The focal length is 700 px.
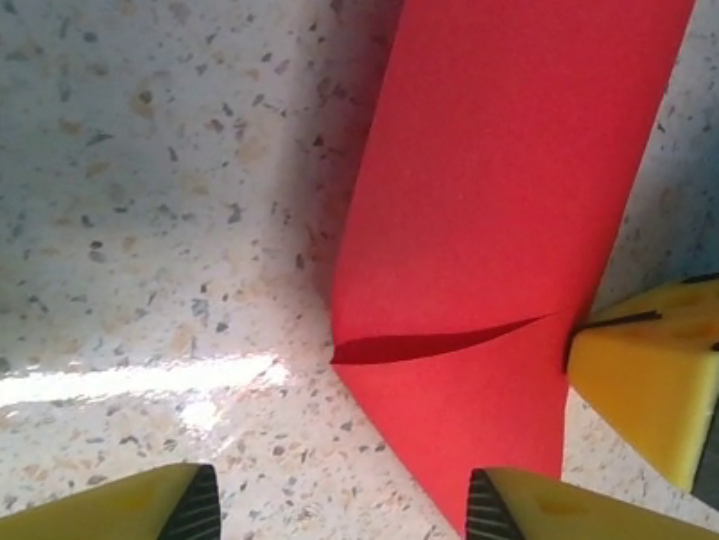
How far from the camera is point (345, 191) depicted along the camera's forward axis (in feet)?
0.44

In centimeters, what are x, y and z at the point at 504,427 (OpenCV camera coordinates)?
(3.6, 3.9, 17.8)

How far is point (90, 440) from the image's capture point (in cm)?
12.1

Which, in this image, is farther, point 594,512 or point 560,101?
point 560,101

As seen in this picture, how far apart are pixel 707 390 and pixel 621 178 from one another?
0.173 feet

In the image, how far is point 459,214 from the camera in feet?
0.48

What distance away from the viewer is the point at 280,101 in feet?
0.39

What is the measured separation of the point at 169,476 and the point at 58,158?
2.01 inches

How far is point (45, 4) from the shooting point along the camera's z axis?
95 millimetres

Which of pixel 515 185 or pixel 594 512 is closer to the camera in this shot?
pixel 594 512

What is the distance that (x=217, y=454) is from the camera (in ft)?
0.45

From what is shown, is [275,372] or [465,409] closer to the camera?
[275,372]

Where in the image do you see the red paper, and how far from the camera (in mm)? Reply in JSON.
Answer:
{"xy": [531, 81], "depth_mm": 145}

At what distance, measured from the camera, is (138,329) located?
0.12 m

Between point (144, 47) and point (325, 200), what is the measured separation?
0.143ft

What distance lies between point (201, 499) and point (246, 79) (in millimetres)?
67

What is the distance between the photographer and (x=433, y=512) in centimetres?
18.0

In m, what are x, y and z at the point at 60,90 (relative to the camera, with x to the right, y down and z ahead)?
(-0.044, -0.026, 0.100)
